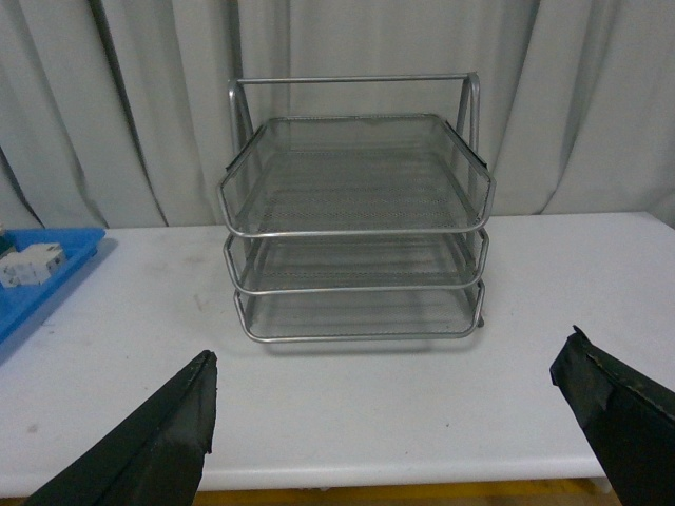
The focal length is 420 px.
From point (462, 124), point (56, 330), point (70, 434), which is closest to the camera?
point (70, 434)

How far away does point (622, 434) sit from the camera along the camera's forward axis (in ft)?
0.263

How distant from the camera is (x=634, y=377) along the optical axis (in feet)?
0.262

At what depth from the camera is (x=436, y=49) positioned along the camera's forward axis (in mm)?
599

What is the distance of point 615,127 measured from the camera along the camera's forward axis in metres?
0.634

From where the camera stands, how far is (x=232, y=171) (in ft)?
1.417

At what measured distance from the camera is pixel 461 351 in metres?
0.478

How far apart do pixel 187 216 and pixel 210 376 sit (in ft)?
2.241

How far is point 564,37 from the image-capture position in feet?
1.873

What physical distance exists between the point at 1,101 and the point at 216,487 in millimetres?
637

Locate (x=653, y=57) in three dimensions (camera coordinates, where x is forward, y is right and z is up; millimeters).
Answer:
(577, 437, 278)

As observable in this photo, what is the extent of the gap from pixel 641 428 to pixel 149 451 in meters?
0.087

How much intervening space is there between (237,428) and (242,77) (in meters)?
0.480

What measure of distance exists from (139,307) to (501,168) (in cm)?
58.8

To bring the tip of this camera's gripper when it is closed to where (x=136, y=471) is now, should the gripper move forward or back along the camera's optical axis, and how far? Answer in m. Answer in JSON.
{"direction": "back", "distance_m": 0.034}

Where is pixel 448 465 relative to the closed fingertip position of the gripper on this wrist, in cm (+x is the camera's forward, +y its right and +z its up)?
(25.2, 8.6, -15.3)

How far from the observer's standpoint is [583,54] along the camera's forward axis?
58.6 centimetres

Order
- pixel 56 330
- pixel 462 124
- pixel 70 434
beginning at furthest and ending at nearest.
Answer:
pixel 462 124
pixel 56 330
pixel 70 434

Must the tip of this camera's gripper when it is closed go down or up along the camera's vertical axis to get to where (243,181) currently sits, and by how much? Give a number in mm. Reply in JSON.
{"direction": "up", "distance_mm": 108}

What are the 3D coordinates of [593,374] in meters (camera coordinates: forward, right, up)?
(0.087, 0.053, -0.024)

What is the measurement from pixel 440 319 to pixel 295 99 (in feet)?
1.277

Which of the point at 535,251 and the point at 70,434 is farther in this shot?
the point at 535,251

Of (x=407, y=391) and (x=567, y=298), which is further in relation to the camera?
(x=567, y=298)

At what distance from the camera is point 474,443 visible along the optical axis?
14.61 inches

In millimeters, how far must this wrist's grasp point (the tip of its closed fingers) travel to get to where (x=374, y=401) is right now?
340

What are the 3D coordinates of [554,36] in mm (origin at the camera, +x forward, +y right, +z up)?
(574, 299, 307)

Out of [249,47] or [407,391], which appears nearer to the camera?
[407,391]
